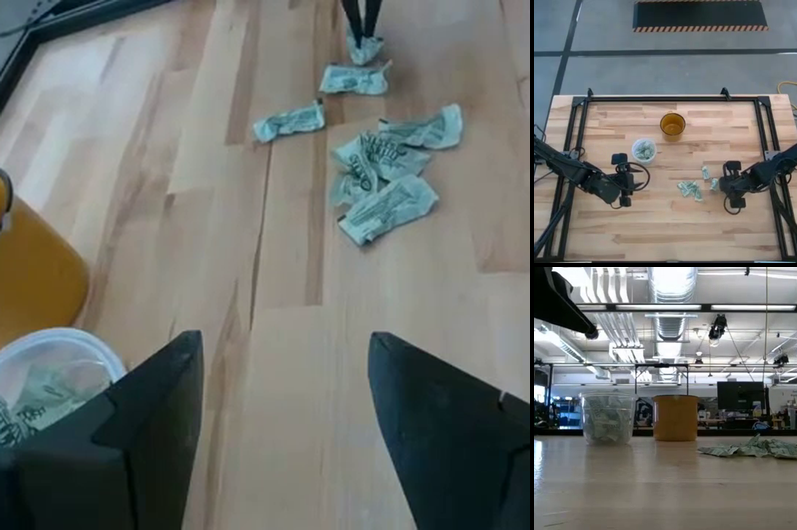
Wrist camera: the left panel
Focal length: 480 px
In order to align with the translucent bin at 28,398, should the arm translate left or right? Left.
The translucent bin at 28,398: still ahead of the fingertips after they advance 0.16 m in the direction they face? No.
